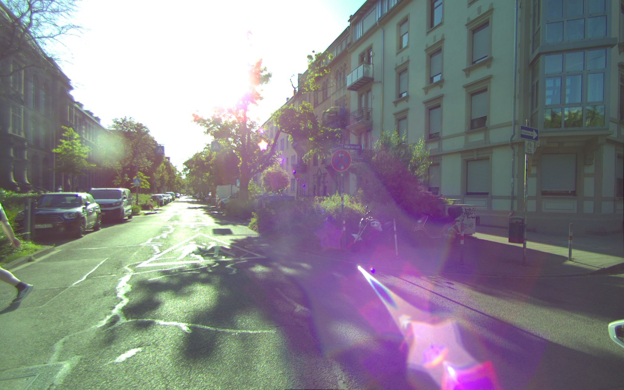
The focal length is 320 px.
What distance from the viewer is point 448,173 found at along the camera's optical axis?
716 inches

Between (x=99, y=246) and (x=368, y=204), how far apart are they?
7.66 metres

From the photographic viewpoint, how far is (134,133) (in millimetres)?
34384

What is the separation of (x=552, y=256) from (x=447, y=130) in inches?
449

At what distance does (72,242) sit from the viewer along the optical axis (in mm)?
9195

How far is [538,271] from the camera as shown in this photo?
23.0 feet

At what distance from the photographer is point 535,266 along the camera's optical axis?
732cm

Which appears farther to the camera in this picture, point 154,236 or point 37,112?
point 37,112

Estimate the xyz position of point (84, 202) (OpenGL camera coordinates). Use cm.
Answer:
(-872, -19, -1215)

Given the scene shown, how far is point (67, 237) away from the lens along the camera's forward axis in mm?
9973

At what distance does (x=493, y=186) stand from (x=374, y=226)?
974 centimetres

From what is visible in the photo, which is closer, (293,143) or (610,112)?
(610,112)

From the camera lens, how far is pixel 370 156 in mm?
11018

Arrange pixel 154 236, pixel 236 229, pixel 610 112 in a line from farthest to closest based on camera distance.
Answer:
pixel 610 112
pixel 236 229
pixel 154 236

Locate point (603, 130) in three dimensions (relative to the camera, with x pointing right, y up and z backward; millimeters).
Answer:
(11171, 2486, -12375)

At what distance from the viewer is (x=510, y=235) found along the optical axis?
7.98 metres

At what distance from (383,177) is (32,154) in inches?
1850

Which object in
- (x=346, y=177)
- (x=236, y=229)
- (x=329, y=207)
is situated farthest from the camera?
(x=346, y=177)

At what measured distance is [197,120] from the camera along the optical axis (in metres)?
21.8

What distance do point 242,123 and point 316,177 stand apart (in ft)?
47.1

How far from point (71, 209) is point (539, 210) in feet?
61.0

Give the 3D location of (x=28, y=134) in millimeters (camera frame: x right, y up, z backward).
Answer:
(-34797, 7336, -38996)

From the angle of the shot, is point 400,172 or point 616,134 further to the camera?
point 616,134
